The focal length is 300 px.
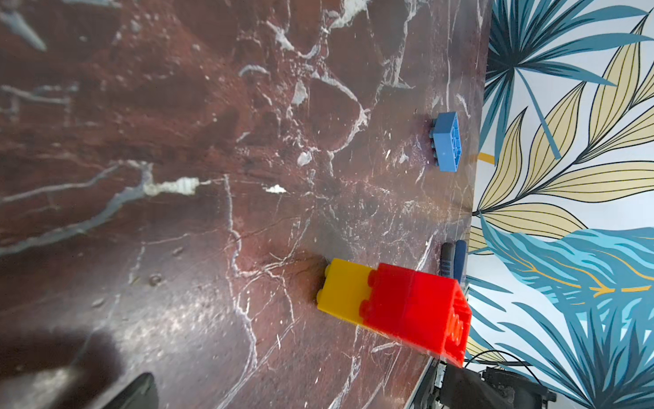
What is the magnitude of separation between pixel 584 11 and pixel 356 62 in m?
0.644

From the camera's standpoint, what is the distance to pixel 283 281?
0.163 meters

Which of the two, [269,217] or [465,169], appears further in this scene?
[465,169]

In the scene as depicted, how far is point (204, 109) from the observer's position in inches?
4.46

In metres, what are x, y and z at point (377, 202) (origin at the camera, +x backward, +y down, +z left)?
(-0.259, -0.001, -0.042)

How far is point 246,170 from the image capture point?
133mm

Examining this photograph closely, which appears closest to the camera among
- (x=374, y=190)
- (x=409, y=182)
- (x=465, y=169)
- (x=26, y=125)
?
(x=26, y=125)

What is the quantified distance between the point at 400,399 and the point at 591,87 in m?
0.633

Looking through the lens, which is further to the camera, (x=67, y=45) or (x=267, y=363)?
(x=267, y=363)

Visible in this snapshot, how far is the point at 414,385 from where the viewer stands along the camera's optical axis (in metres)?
0.427

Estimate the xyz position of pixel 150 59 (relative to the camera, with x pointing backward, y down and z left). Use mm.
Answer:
(-95, -44, 58)

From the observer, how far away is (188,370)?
11.6 cm

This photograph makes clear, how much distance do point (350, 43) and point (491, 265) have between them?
0.699 metres

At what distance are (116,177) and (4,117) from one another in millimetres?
28

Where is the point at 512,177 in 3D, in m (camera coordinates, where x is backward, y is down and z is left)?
(-0.693, -0.054, -0.404)

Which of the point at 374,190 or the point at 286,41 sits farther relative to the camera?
the point at 374,190

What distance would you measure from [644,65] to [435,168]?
472mm

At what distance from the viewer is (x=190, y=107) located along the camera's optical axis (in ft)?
0.355

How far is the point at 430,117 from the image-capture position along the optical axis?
364 mm

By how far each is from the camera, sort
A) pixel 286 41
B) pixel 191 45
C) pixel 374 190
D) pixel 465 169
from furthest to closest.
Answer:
pixel 465 169 → pixel 374 190 → pixel 286 41 → pixel 191 45

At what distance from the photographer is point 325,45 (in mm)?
175

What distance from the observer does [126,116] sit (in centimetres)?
9.0

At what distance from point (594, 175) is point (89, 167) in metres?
0.793
